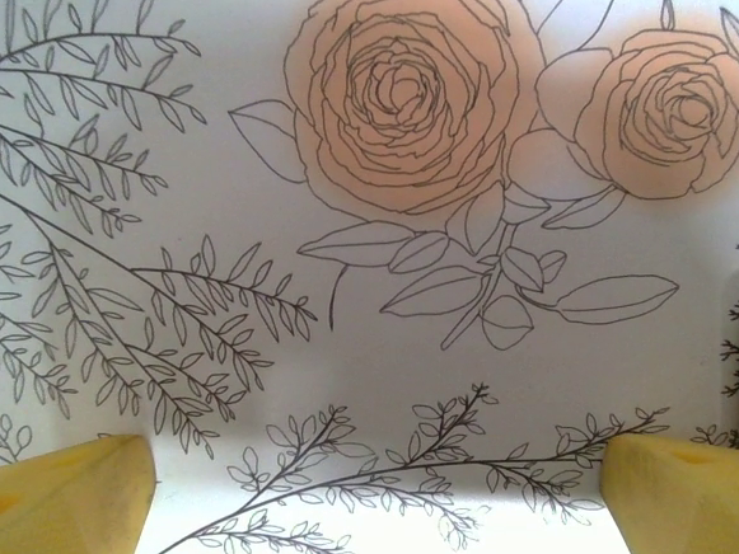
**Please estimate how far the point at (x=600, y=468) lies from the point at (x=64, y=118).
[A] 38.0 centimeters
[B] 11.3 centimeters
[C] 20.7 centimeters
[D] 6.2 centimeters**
[B]

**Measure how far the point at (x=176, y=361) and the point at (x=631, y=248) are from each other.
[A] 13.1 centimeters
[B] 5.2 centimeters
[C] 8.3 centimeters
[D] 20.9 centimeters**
[C]

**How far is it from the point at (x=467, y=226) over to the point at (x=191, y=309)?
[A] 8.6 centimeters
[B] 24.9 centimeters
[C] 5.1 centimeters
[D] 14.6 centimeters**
[C]

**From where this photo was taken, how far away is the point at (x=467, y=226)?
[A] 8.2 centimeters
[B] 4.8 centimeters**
[A]

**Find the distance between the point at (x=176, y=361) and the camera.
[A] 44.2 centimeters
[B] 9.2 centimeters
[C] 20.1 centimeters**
[B]

